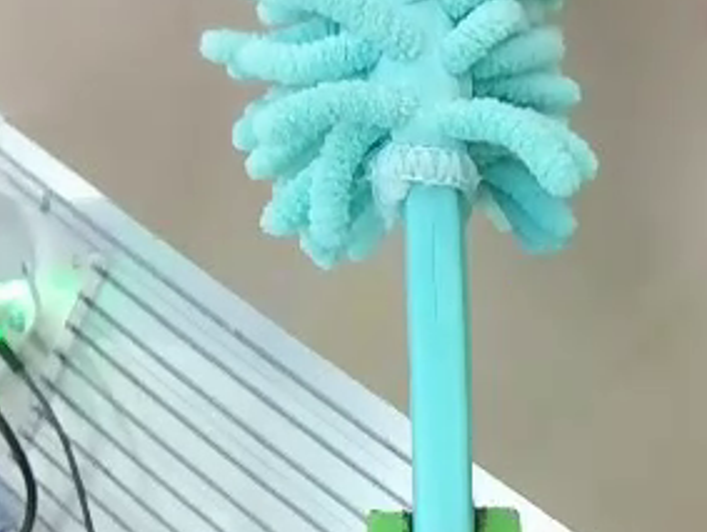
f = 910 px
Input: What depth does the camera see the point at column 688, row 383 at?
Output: 45.0cm, roughly.
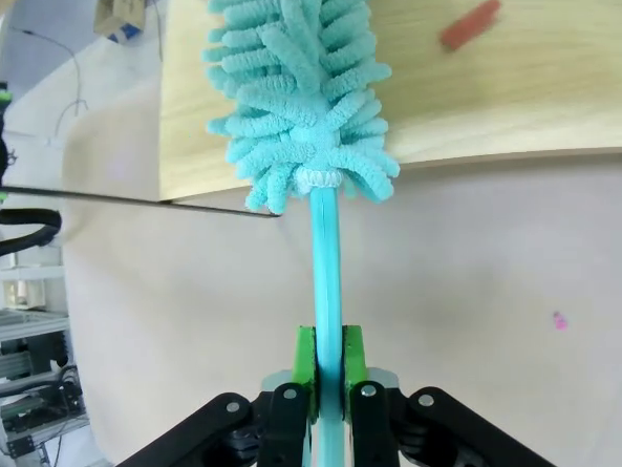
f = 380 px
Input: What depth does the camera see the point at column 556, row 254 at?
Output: 28.4cm, roughly.
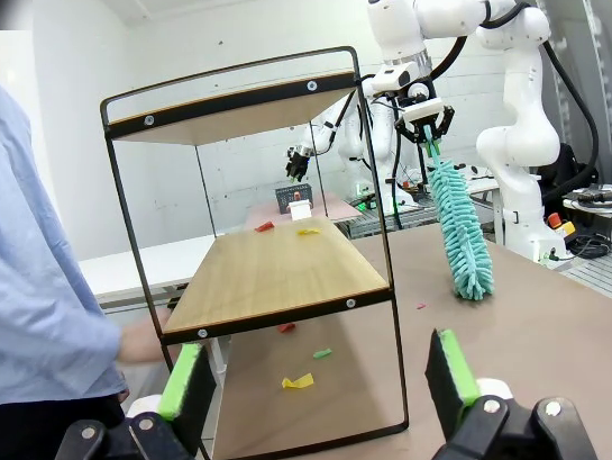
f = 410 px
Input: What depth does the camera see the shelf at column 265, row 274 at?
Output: 43.1cm, roughly.
